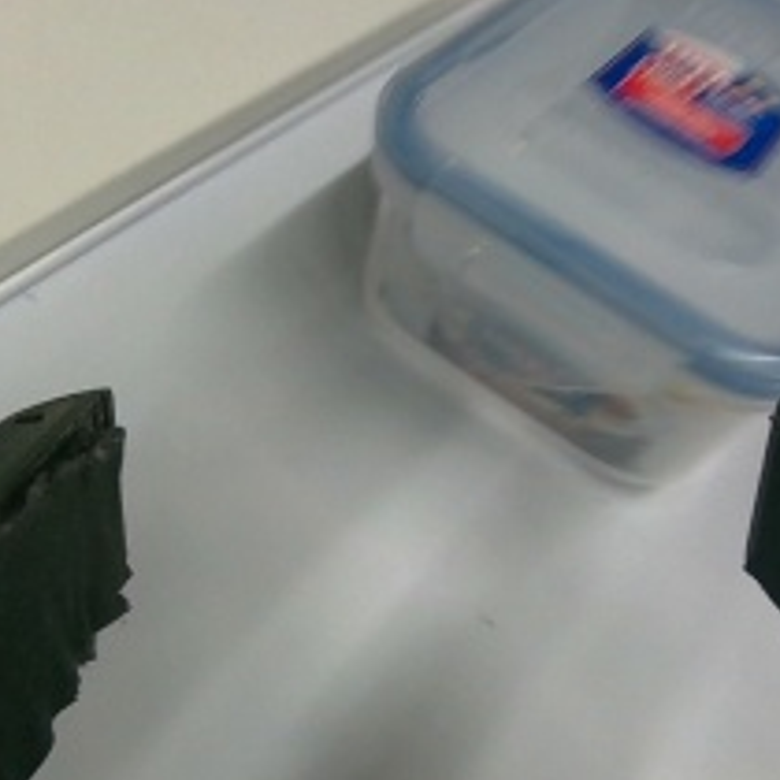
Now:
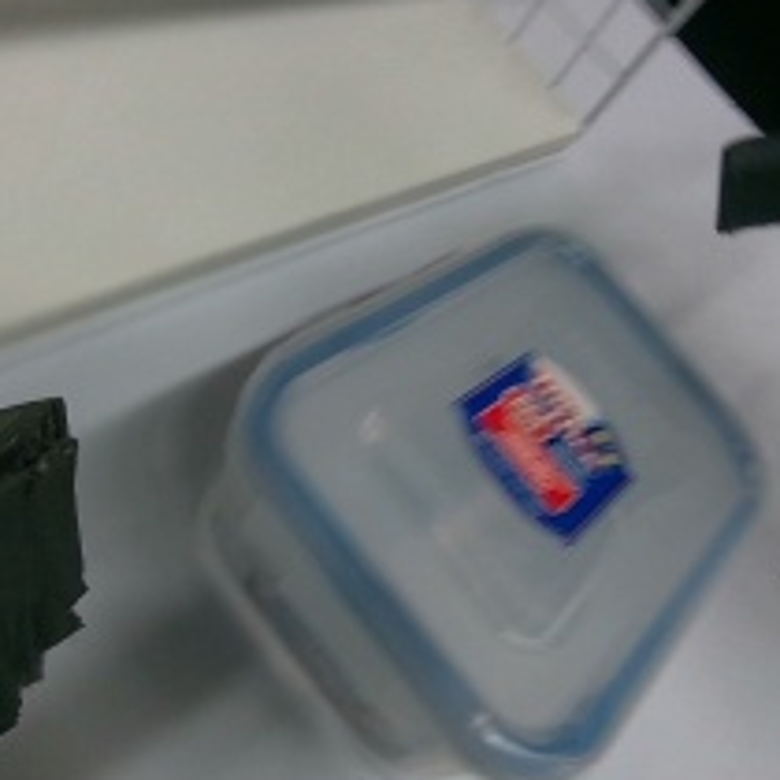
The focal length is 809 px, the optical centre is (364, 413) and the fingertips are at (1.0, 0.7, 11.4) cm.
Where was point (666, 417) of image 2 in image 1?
out of view
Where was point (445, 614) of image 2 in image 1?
[644, 255]
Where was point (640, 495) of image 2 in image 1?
out of view
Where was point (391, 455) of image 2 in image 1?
[538, 133]
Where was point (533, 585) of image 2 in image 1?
[728, 219]
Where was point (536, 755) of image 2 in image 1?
out of view
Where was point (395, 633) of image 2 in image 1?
[599, 277]
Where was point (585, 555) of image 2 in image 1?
[774, 186]
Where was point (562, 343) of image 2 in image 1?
[679, 17]
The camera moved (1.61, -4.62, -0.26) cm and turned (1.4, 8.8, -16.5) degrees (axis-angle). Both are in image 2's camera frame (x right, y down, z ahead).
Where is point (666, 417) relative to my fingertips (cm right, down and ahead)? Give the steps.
Match in image 1: out of view, so can't triangulate
Depth: about 19.4 cm
Right of the camera = (x - centre x) * depth / focal length = (666 - 364) * 19.4 / 809 = 7.2 cm
Down from the camera = (y - centre y) * depth / focal length = (417 - 413) * 19.4 / 809 = 0.1 cm
From the fingertips = (right, down, depth) - fingertips = (7.2, 0.1, 19.4) - (1.0, 0.7, 11.4) = (6.2, -0.6, 8.0) cm
Between the fingers? no
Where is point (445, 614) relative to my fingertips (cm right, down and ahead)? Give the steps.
Match in image 1: (644, 255)
Lens distortion: small
With the camera's turn undone = (644, 255) rotated by (-1.4, -8.8, 16.5) degrees = (540, 346)
Disparity in y = 346 - 614 = -268 px
Pixels from centre = 346 - 413 = -67 px
Depth = (focal length * move down - pixels from centre * move ahead) / disparity = (809 * (-4.62) - (-67) * (-0.26)) / (-268) = (-3737.58 - 17.42) / (-268) = -3755 / (-268) = 14.0 cm
Right of the camera = (x - centre x) * depth / focal length = (445 - 364) * 14.0 / 809 = 1.4 cm
Down from the camera = (y - centre y) * depth / focal length = (614 - 413) * 14.0 / 809 = 3.5 cm
From the fingertips = (right, down, depth) - fingertips = (1.4, 3.5, 14.0) - (1.0, 0.7, 11.4) = (0.4, 2.8, 2.6) cm
Between the fingers? no
